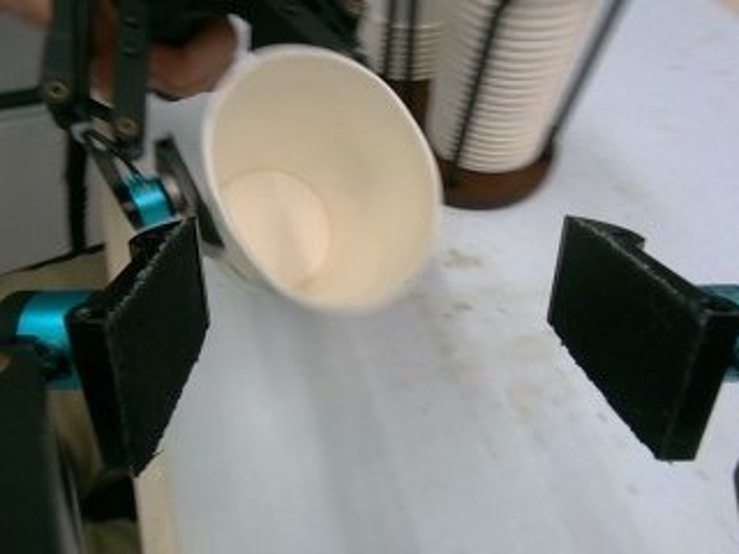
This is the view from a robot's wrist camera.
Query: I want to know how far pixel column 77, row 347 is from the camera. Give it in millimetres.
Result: Its depth is about 68 millimetres.
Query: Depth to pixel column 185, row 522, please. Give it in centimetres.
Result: Its depth is about 20.8 centimetres.
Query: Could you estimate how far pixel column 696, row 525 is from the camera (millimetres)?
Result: About 218 millimetres from the camera.
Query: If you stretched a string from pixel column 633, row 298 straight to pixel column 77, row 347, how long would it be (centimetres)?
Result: Somewhere around 8.8 centimetres.
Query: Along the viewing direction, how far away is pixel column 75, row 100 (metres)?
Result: About 0.150 metres from the camera.
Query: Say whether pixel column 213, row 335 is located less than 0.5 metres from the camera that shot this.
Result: Yes
